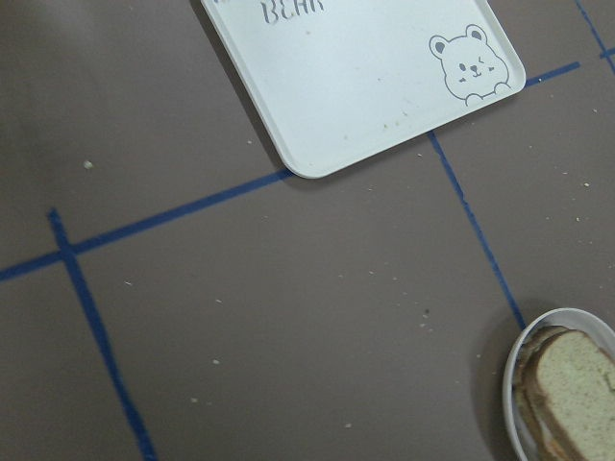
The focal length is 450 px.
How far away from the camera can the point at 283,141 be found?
0.454 m

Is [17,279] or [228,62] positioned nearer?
[17,279]

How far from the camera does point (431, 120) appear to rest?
528 millimetres

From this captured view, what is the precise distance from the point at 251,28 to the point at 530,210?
39.7 cm

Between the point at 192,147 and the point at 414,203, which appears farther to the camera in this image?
the point at 414,203

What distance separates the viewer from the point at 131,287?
1.229ft

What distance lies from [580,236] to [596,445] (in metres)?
0.258

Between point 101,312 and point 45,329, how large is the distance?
1.62 inches

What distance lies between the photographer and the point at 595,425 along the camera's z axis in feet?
1.465

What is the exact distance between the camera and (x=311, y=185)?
0.456 m

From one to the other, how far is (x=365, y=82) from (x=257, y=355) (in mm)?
322

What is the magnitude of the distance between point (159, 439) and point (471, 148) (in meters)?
0.457

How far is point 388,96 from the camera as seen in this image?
515 millimetres

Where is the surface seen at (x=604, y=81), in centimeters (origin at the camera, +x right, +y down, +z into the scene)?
(44.7, -22.9, 66.9)

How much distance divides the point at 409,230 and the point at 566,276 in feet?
0.749

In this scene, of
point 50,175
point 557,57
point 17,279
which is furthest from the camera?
point 557,57

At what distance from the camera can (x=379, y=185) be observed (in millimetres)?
485

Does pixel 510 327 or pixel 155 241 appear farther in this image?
pixel 510 327

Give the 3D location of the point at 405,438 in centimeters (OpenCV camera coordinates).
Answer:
(9.4, 19.9, 43.3)

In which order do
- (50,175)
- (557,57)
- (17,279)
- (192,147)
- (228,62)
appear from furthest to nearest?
1. (557,57)
2. (228,62)
3. (192,147)
4. (50,175)
5. (17,279)

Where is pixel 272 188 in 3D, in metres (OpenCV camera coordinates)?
(-0.035, -0.044, 0.440)

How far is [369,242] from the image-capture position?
46.6 centimetres

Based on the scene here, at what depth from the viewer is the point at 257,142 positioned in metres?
0.445
